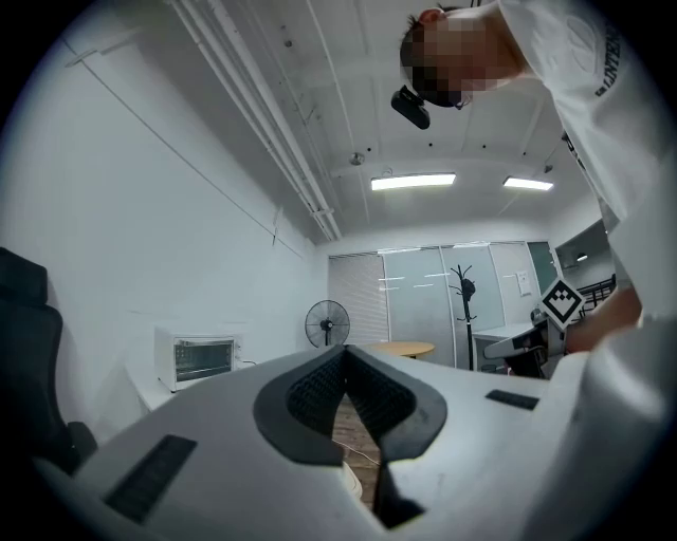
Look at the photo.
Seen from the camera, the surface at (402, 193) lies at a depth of 312.5 centimetres.
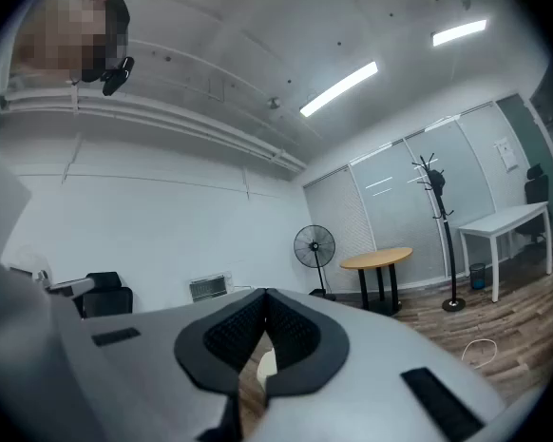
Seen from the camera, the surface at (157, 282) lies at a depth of 112.2 centimetres.
